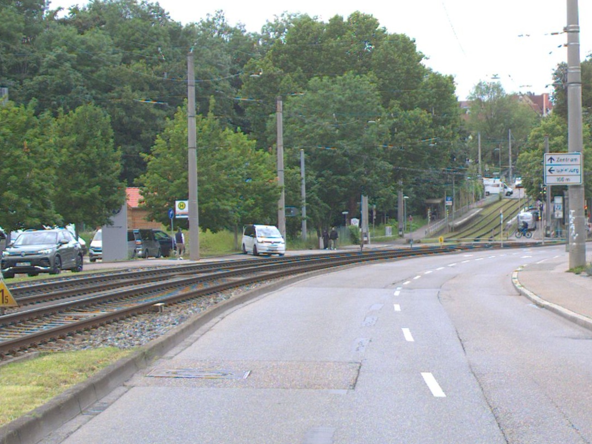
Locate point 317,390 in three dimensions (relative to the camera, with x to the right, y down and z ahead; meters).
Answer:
(0.21, 1.61, 18.14)

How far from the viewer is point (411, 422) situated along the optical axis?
1511 cm

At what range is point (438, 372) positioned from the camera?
20365 millimetres

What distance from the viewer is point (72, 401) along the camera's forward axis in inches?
592

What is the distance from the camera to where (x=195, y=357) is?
2215 cm

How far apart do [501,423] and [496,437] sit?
97 centimetres

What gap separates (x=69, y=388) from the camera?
16.0 metres

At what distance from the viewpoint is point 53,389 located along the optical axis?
16067mm

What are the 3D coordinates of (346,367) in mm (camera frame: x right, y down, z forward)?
(553, 1576, 20639)

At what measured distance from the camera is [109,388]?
643 inches

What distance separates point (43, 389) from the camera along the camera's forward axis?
52.1 feet

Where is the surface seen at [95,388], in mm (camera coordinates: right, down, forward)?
(-1682, 1394, 15967)

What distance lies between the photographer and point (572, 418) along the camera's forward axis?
50.3 feet
